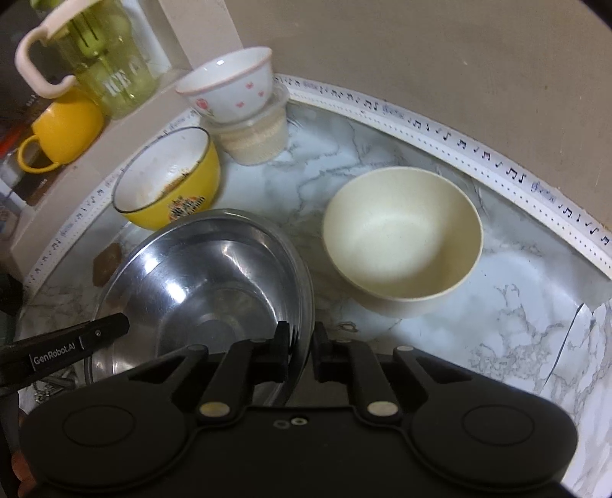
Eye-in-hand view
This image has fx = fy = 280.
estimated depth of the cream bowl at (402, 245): 237 mm.
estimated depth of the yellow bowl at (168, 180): 332 mm.
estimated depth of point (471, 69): 138 mm.
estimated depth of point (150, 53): 300 mm.
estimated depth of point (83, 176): 272 mm.
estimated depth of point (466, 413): 49 mm.
